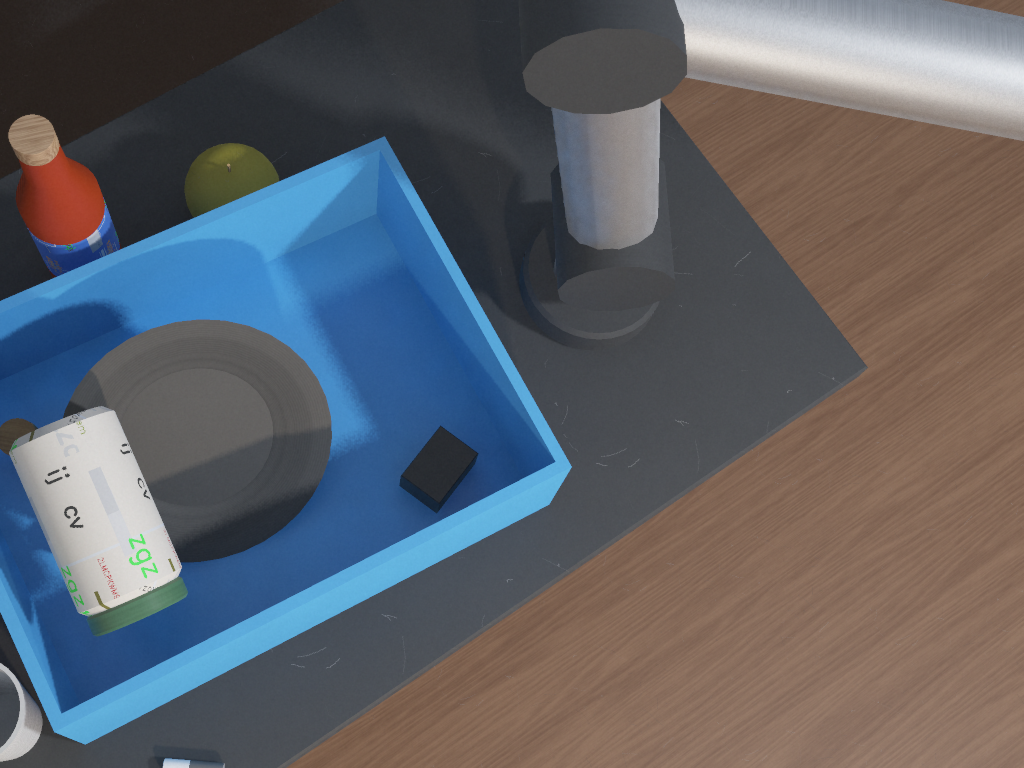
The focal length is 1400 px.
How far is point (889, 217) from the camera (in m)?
2.28
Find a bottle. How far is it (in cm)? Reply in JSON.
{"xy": [59, 200], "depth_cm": 99.9}
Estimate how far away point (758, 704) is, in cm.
200.3
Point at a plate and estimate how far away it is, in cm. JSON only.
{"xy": [216, 430], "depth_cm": 106.1}
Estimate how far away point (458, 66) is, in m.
1.26
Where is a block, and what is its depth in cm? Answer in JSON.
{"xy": [438, 469], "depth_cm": 110.3}
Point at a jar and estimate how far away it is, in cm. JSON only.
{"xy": [99, 519], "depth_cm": 94.0}
